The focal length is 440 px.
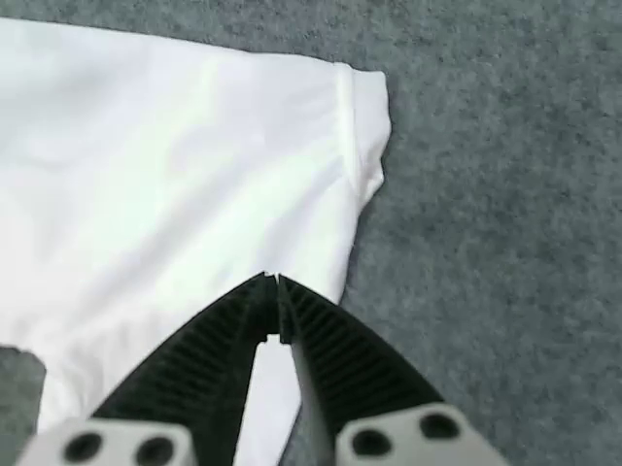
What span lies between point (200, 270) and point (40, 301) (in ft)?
0.250

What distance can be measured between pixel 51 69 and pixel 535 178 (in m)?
0.256

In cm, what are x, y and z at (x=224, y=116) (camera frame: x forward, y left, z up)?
(22.2, 4.1, 5.6)

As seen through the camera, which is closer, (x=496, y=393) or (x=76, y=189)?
(x=76, y=189)

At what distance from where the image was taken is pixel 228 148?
0.222 m

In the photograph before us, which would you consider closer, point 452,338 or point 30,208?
point 30,208

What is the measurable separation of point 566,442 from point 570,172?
0.152 metres

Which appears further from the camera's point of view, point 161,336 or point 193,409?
point 161,336

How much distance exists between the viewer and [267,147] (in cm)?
22.5

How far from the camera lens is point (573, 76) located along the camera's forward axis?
24.8 centimetres

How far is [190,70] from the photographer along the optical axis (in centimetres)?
22.1

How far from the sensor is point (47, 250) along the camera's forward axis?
0.212m

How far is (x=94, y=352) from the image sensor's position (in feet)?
0.706

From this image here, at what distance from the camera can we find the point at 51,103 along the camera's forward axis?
0.214 m

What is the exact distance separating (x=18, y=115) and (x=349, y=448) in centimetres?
22.0

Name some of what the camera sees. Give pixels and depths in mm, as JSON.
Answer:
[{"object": "sleeve", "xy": [364, 116], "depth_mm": 231}]

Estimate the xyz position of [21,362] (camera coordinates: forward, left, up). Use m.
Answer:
(0.212, 0.136, -0.065)

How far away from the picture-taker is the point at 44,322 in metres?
0.212
